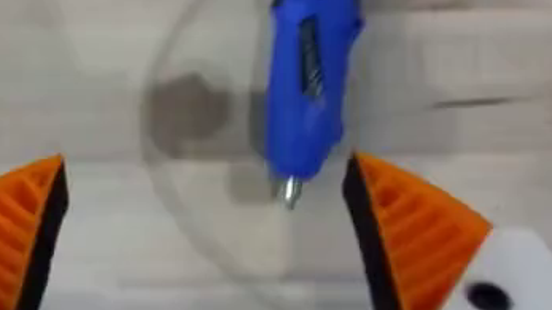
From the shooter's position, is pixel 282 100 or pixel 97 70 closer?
pixel 282 100

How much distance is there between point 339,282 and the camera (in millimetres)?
417

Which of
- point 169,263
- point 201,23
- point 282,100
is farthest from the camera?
point 169,263

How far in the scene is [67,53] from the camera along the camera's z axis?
372 mm

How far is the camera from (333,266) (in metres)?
0.414

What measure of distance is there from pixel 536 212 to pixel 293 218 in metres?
0.161

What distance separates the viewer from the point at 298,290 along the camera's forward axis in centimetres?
41.6

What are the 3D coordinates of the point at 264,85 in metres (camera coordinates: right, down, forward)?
(-0.008, -0.046, 0.386)

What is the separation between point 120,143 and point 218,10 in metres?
0.111

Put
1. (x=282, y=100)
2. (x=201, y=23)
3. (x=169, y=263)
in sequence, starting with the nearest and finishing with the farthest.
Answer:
(x=282, y=100) → (x=201, y=23) → (x=169, y=263)

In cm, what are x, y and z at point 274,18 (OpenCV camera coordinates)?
(-0.2, -8.2, 34.8)

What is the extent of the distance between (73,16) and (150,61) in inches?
2.29

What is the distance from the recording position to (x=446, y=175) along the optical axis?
1.336 ft

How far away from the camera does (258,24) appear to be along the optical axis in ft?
1.241

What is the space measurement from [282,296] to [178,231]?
86 mm

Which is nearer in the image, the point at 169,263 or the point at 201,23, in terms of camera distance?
the point at 201,23

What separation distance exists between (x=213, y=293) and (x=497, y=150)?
213 mm

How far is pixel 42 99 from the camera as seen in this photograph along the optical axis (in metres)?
0.376

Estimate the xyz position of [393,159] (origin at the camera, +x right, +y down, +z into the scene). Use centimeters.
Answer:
(7.7, 0.3, 40.2)

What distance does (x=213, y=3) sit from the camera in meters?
0.373

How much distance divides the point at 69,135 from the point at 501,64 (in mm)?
288

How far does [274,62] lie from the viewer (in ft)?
1.149
